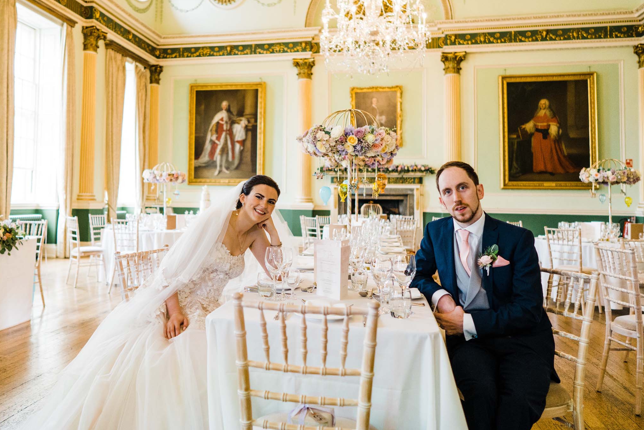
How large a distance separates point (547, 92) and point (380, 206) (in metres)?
4.33

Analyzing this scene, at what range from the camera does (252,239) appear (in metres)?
2.52

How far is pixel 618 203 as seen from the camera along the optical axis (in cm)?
815

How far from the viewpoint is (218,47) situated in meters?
9.62

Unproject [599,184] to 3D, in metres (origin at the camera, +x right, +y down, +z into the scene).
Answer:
(5.78, -0.64, 8.08)

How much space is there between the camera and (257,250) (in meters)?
2.54

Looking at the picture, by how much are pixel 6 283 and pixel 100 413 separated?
9.65 ft

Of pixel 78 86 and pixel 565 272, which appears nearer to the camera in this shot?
pixel 565 272

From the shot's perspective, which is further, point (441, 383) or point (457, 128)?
point (457, 128)

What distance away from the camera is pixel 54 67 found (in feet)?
25.3

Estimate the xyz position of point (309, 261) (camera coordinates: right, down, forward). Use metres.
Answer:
(-0.10, 0.35, 2.95)

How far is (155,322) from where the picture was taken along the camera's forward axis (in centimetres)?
205

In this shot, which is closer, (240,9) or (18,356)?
(18,356)

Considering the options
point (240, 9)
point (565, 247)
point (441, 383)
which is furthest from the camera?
point (240, 9)

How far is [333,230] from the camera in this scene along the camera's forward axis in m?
2.97

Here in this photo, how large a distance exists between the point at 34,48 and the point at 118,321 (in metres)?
8.26

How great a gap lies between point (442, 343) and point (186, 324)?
53.3 inches

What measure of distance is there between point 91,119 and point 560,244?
8721 mm

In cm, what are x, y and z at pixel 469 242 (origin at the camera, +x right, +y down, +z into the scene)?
(73, 13, 192)

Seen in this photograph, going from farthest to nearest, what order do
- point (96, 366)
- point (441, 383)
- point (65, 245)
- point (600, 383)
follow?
1. point (65, 245)
2. point (600, 383)
3. point (96, 366)
4. point (441, 383)

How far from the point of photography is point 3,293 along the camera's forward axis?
3.75m

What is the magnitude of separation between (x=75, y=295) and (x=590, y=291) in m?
5.65

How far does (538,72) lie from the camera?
28.0ft
